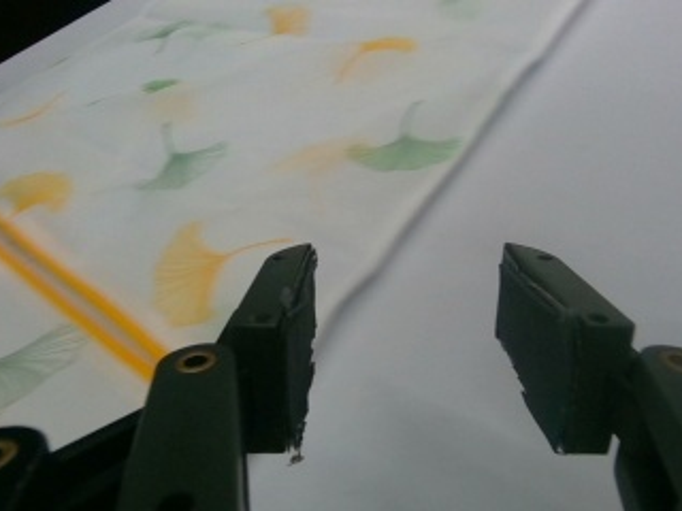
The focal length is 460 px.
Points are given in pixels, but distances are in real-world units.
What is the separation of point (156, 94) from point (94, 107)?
49 millimetres

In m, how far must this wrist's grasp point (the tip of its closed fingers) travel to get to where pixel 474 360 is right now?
0.06

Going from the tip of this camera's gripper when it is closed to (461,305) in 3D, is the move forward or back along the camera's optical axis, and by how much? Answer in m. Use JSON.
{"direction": "forward", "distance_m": 0.058}

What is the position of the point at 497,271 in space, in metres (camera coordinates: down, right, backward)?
(0.006, 0.060, -0.174)

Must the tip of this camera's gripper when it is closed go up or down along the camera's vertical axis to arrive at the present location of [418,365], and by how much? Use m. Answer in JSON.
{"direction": "down", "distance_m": 0.032}

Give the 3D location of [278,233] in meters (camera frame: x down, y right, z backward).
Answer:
(-0.010, -0.029, -0.217)

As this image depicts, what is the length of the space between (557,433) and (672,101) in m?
0.21

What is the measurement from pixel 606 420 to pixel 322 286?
131 millimetres

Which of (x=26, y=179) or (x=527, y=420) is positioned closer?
(x=527, y=420)

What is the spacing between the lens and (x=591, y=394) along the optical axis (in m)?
0.07

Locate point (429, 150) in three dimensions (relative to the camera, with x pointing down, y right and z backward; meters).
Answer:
(-0.052, 0.044, -0.228)

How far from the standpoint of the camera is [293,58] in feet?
1.07

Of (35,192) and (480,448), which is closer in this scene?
(480,448)

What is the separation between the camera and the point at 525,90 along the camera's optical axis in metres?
0.24

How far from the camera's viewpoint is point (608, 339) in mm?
67

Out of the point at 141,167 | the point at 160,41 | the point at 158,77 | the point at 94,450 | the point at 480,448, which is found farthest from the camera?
the point at 160,41

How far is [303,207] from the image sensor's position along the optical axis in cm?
22.4

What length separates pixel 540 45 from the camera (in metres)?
0.27

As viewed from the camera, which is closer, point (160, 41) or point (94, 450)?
point (94, 450)

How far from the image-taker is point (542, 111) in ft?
0.74

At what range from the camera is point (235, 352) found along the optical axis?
2.92 inches

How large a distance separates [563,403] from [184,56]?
385 millimetres

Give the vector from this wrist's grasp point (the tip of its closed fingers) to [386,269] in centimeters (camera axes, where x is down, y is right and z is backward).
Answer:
(-0.1, 0.3, -7.7)

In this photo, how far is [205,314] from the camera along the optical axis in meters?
0.20

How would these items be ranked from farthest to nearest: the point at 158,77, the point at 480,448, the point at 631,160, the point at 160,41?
the point at 160,41 > the point at 158,77 > the point at 631,160 > the point at 480,448

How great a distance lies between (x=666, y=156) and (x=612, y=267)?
6.7 cm

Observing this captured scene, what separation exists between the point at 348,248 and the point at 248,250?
4.7 centimetres
